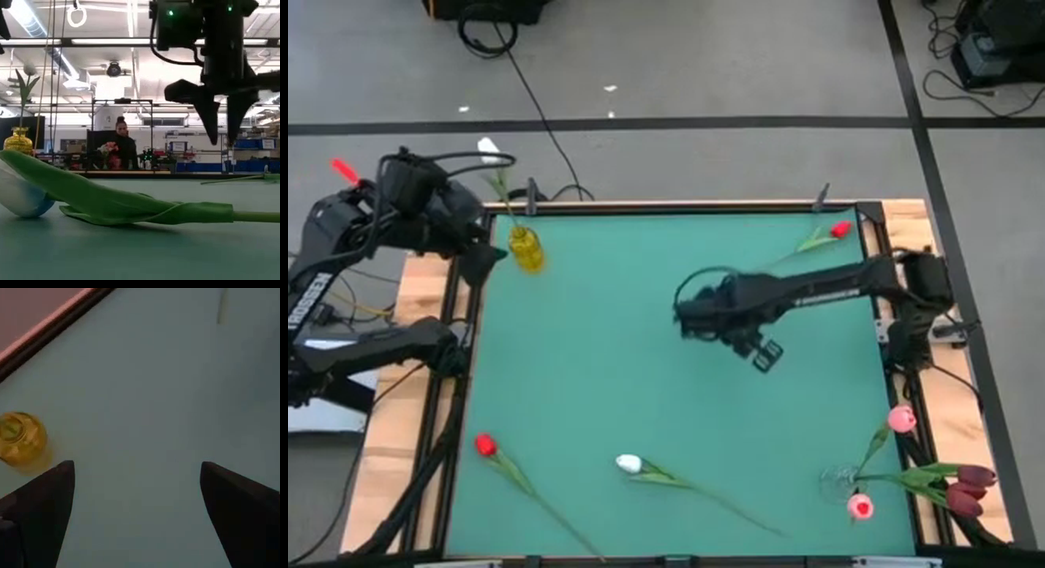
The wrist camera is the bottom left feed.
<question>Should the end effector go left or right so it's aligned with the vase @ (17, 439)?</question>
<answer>left</answer>
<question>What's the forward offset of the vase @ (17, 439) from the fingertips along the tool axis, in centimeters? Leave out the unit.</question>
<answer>16.5</answer>
